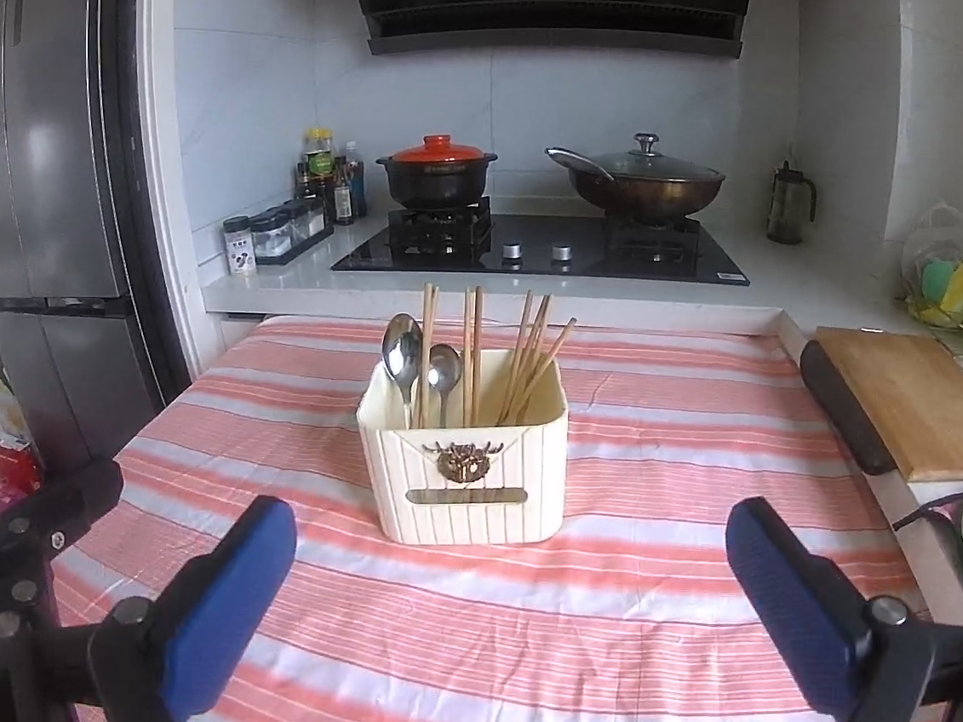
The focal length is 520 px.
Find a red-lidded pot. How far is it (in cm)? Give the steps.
Pixel: (434, 175)
Edges: (387, 178), (487, 165)
Span in the image = √((487 - 387)² + (178 - 165)²) = 101 px
Actual span ≈ 20.5 cm
Distance = focal length × actual span / span in the image = 520 × 20.5 / 101 = 105.5 cm
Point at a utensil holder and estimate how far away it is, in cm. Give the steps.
Pixel: (486, 483)
Edges: (363, 449), (566, 446)
Span in the image = √((566 - 363)² + (449 - 446)²) = 203 px
Actual span ≈ 15.7 cm
Distance = focal length × actual span / span in the image = 520 × 15.7 / 203 = 40.2 cm
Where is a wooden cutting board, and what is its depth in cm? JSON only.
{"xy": [936, 421], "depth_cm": 41.9}
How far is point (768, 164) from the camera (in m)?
1.168
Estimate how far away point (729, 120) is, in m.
1.144
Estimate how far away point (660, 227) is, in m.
0.971
